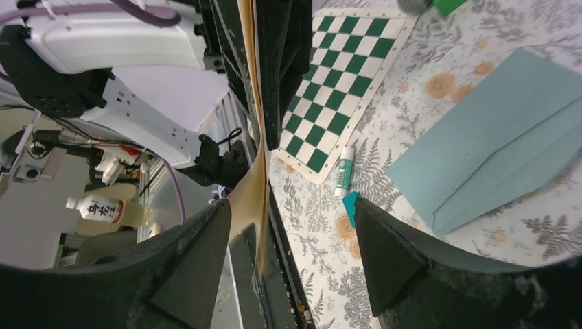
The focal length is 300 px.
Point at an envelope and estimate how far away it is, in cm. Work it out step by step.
Location: (502, 143)
Edges: (460, 102), (538, 188)
Apparent span = √((538 - 460)² + (188 - 102)²) = 116 px
Physical span ≈ 13.6 cm
Distance from the camera = focal length · physical span / apparent span = 300 · 13.6 / 116 = 35.2 cm
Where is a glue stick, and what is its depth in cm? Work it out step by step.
Location: (344, 171)
Edges: (341, 197), (348, 147)
Apparent span = √((348 - 341)² + (197 - 147)²) = 50 px
Physical span ≈ 8.2 cm
Distance from the camera = focal length · physical span / apparent span = 300 · 8.2 / 50 = 49.2 cm
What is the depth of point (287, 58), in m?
0.19
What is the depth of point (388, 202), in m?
0.41
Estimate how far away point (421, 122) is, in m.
0.41
